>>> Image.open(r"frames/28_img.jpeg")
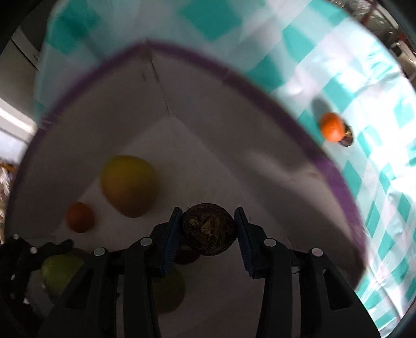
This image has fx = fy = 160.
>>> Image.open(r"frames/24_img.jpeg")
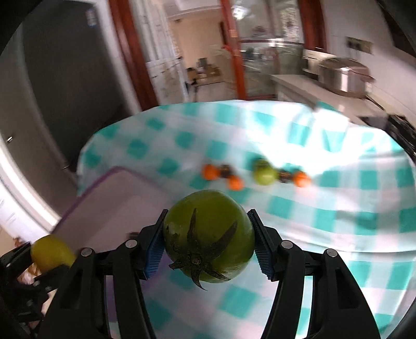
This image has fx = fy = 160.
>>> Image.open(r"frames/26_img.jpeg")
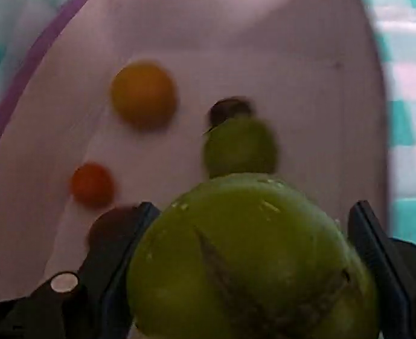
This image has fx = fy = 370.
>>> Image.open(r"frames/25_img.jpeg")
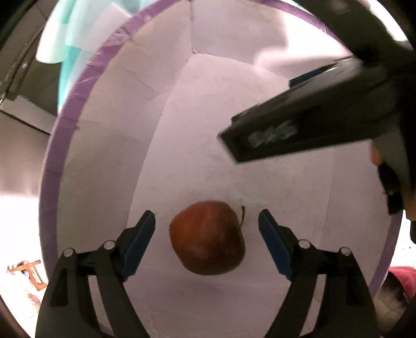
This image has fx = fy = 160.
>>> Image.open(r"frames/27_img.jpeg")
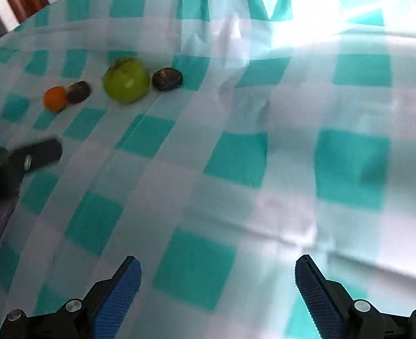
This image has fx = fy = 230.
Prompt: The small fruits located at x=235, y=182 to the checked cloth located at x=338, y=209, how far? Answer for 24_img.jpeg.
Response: 274 mm

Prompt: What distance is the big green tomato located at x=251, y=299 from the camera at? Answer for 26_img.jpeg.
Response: 73 mm

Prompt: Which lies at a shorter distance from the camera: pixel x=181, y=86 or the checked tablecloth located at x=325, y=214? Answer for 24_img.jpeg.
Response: The checked tablecloth located at x=325, y=214

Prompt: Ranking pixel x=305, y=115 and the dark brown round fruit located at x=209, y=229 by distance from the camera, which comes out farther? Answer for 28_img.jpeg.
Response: Pixel x=305, y=115

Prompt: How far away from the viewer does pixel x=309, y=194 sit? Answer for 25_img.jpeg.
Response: 161 mm

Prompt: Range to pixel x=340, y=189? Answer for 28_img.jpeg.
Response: 70 mm

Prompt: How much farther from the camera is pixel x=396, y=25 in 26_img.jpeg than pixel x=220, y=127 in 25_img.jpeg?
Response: 229 mm

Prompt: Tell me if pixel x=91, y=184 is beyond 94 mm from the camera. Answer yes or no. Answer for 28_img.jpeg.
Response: Yes

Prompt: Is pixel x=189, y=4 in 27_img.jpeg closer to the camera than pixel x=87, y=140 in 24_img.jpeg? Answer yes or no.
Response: Yes

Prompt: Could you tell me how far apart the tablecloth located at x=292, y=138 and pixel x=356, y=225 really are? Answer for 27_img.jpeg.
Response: 83 mm

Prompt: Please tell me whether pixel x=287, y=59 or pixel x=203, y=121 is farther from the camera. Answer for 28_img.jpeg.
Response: Pixel x=287, y=59

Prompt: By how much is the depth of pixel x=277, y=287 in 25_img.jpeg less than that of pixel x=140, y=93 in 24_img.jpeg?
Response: 908 mm

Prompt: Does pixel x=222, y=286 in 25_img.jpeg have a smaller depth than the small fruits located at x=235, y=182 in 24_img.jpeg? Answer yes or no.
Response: Yes

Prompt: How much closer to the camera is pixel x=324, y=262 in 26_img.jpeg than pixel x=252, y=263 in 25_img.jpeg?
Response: 69 mm

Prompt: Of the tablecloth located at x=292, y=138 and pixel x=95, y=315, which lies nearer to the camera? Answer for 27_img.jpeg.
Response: Pixel x=95, y=315

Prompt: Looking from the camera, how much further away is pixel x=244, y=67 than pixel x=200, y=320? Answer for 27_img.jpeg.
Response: 119 mm

